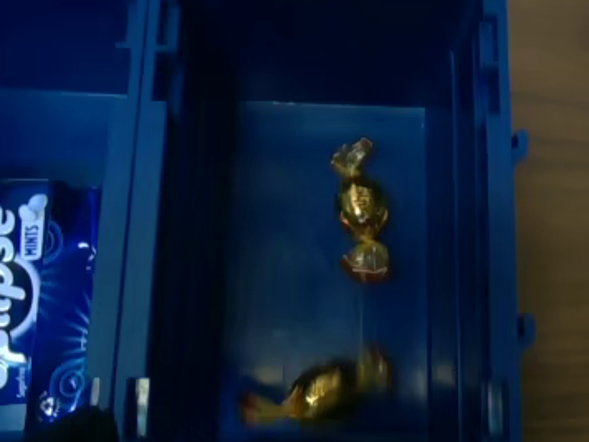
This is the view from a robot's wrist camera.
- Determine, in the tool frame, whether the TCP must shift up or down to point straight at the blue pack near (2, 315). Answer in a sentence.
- For pointing at the blue pack near (2, 315), the required vertical shift in the gripper's frame is down.
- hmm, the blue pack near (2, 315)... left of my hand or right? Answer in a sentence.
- Horizontally, the blue pack near (2, 315) is offset from the gripper to the left.
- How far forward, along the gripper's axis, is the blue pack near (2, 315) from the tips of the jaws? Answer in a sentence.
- The fingertips would come level with the blue pack near (2, 315) after a forward move of 7.3 cm.
